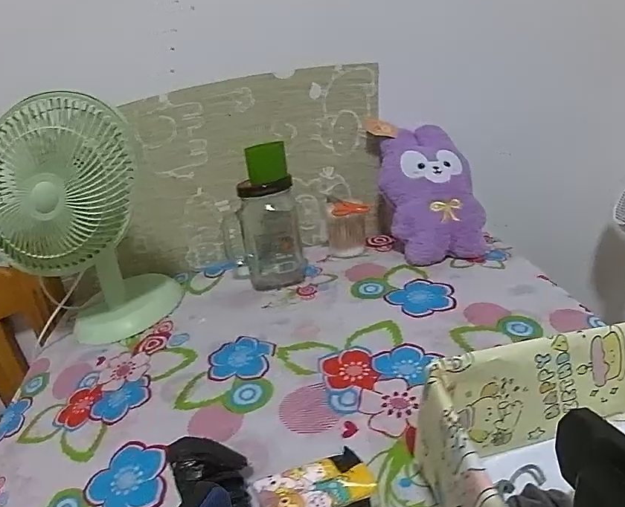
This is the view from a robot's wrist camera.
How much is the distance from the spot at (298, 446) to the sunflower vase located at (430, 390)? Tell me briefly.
I don't see the sunflower vase anywhere in the frame.
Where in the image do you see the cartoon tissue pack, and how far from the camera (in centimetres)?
(320, 492), 25.3 cm
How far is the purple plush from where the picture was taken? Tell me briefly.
From where the picture was taken, the purple plush is about 61.0 cm away.
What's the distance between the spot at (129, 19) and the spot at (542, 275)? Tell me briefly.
The real-world distance between the spot at (129, 19) and the spot at (542, 275) is approximately 70.2 cm.
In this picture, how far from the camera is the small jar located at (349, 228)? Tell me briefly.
The small jar located at (349, 228) lies at roughly 65.4 cm from the camera.
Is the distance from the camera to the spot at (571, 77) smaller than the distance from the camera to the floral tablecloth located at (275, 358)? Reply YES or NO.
NO.
